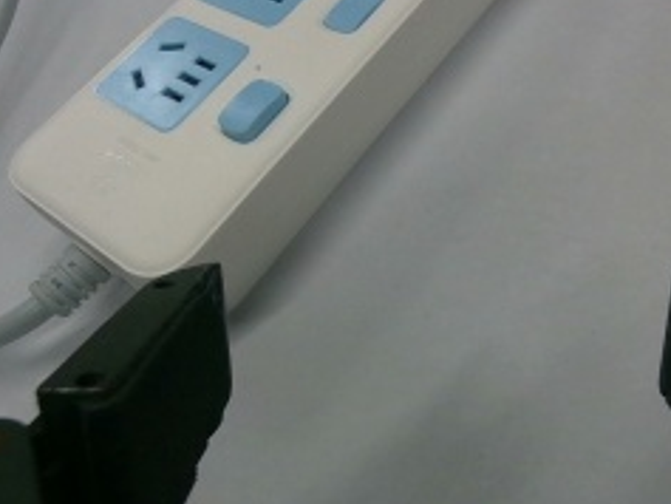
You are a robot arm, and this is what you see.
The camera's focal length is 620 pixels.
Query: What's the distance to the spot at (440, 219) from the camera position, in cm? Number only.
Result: 16.6
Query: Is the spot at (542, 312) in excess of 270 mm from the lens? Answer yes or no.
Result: no
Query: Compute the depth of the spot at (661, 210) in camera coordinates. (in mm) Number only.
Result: 151
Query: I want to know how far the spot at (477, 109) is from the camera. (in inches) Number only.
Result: 7.1
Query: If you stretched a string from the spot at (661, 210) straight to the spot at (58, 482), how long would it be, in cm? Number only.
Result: 14.5
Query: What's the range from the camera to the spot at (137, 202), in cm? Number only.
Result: 15.4
